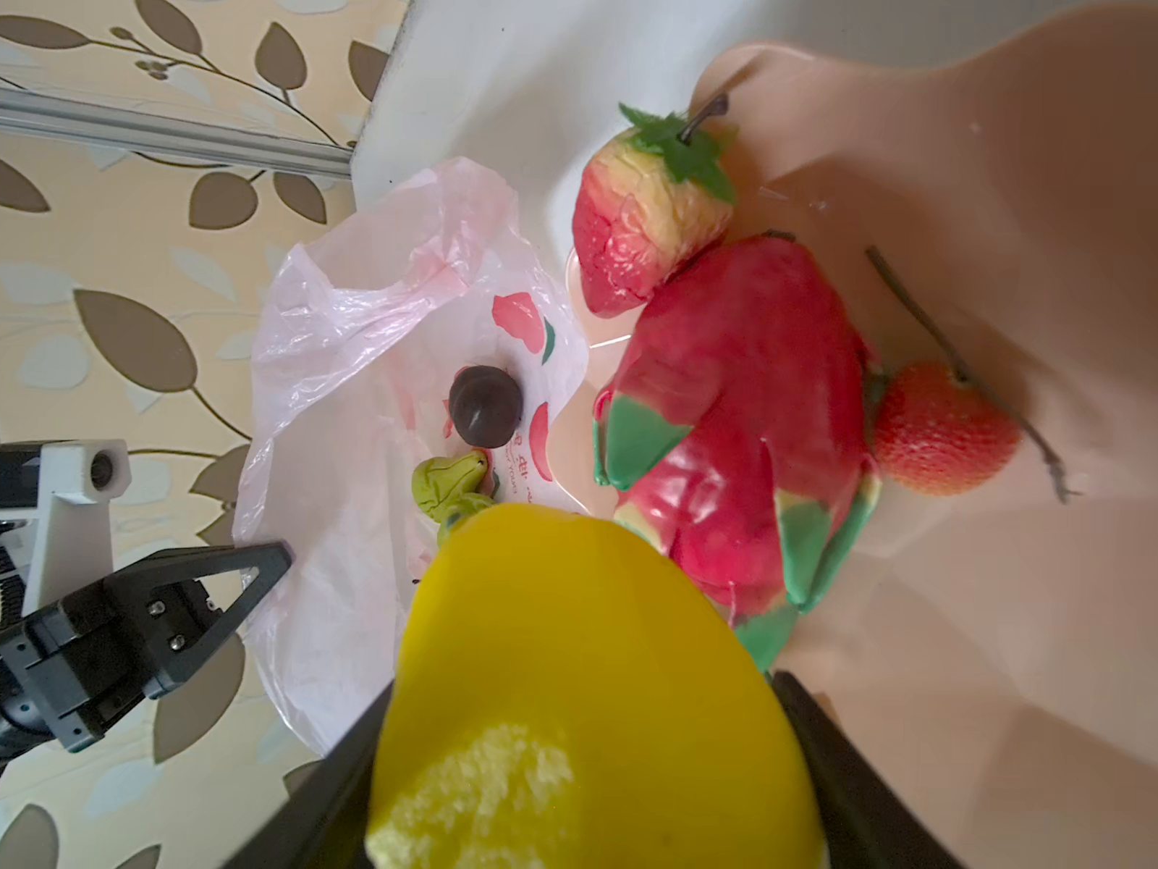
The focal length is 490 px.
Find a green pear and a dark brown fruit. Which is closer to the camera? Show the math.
Green pear: at (450, 481), depth ≈ 44.6 cm
Dark brown fruit: at (485, 405), depth ≈ 38.3 cm
Depths: 38.3 < 44.6
Answer: dark brown fruit
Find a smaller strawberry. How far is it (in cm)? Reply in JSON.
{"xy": [943, 428], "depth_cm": 14.2}
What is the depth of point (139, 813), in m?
0.61
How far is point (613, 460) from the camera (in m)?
0.15
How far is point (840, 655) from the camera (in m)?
0.20
